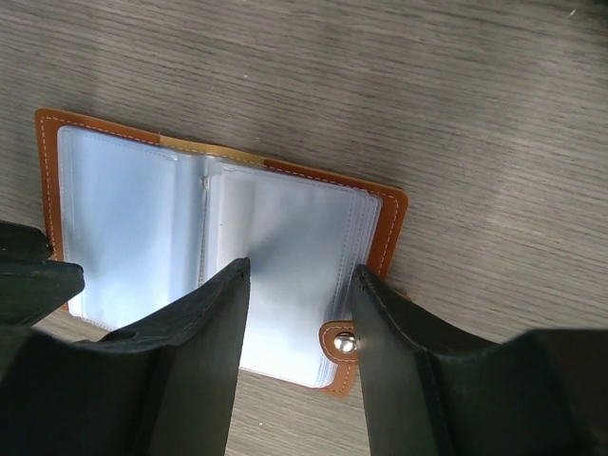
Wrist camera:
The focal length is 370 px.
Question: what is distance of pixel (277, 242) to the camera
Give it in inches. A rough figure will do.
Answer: around 6 in

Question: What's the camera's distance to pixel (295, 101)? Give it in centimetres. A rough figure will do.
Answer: around 14 cm

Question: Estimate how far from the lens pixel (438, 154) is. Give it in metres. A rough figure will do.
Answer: around 0.13 m

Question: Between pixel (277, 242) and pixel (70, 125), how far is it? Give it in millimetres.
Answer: around 101 mm

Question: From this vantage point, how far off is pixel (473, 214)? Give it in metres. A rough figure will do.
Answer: around 0.14 m

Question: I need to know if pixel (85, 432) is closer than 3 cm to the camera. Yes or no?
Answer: no

